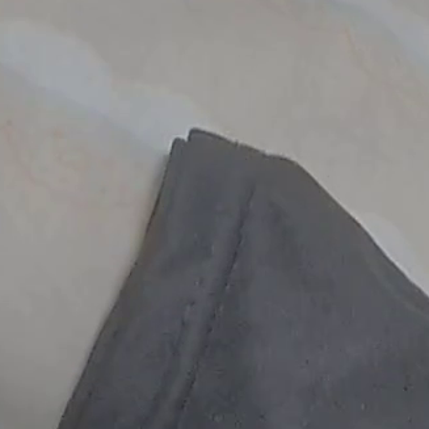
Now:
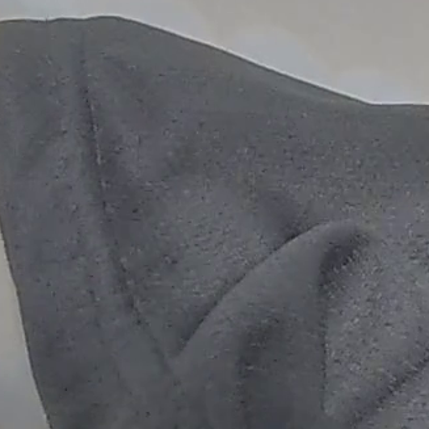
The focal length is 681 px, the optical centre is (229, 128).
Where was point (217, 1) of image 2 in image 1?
[333, 182]
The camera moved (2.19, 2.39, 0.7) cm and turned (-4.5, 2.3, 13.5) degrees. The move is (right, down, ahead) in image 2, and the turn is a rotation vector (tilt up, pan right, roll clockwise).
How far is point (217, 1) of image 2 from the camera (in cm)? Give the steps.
Same point in image 1: (333, 182)
Lens distortion: small
With the camera's turn undone = (333, 182) rotated by (4.5, -2.3, -13.5) degrees = (309, 106)
Disparity in y = 106 - 1 = 105 px
Pixels from centre = 106 - 128 = -22 px
Depth = (focal length * move down - pixels from centre * move ahead) / disparity = (681 * 2.39 - (-22) * 0.7) / 105 = (1627.59 - (-15.4)) / 105 = 1642.99 / 105 = 15.6 cm
